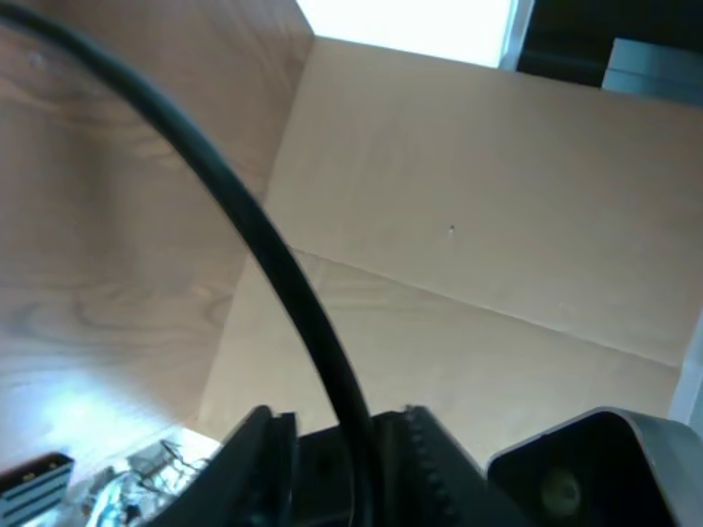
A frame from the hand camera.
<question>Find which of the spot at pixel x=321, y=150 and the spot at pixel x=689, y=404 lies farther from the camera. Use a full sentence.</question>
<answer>Seen from the camera, of the spot at pixel x=321, y=150 and the spot at pixel x=689, y=404 the further one is the spot at pixel x=689, y=404.</answer>
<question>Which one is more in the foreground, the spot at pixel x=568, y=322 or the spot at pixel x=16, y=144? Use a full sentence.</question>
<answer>Out of the spot at pixel x=568, y=322 and the spot at pixel x=16, y=144, closest to the camera is the spot at pixel x=16, y=144.</answer>
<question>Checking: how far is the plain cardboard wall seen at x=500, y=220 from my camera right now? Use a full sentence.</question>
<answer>The distance between the lens and the plain cardboard wall seen at x=500, y=220 is 81.9 centimeters.</answer>
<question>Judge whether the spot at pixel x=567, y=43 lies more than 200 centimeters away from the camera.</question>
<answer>no</answer>
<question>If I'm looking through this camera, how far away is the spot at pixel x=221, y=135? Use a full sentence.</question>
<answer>The camera depth at the spot at pixel x=221, y=135 is 71.5 centimeters.</answer>
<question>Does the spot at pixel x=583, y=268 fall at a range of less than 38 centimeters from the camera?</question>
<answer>no</answer>
